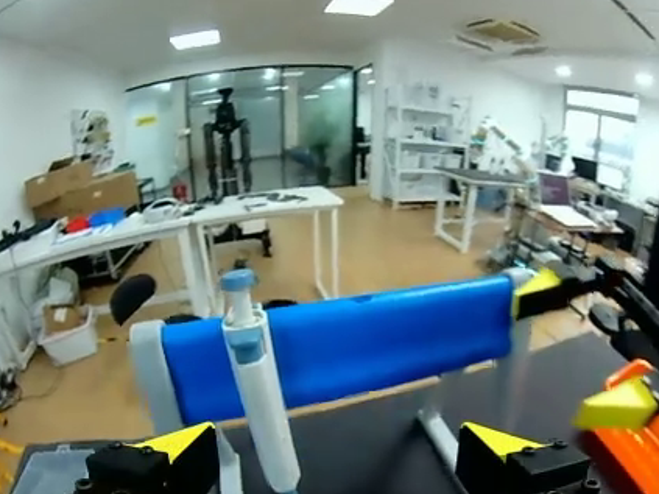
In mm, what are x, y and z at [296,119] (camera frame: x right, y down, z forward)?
(-560, -2236, 5432)

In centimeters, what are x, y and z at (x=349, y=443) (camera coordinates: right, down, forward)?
(2.7, 25.7, 38.0)

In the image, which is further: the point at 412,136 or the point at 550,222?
the point at 412,136

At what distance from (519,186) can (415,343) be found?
3132 mm

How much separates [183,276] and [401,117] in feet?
10.769

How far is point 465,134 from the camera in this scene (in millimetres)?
4474

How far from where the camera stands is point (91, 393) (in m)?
1.366

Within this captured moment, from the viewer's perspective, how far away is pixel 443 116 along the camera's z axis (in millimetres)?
4427

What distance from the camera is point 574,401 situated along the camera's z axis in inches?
15.75

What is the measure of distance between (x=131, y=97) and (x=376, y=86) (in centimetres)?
400.6

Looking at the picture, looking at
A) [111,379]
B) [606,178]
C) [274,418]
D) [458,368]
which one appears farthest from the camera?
[606,178]

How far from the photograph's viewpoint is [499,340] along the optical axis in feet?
0.780

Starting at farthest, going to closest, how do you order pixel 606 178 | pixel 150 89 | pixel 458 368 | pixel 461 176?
pixel 150 89 → pixel 606 178 → pixel 461 176 → pixel 458 368

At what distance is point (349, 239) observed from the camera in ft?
11.006

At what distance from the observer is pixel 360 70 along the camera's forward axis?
5.171m

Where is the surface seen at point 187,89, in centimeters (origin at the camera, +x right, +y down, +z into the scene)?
(-233.8, -275.3, 477.9)

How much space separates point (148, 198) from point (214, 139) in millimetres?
1828

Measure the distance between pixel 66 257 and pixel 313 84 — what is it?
4956 millimetres

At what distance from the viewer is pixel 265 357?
6.44 inches

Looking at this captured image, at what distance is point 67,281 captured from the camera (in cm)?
207.2

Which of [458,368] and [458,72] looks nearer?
[458,368]

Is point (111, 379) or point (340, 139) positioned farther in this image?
point (340, 139)

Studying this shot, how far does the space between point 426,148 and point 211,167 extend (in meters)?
2.943
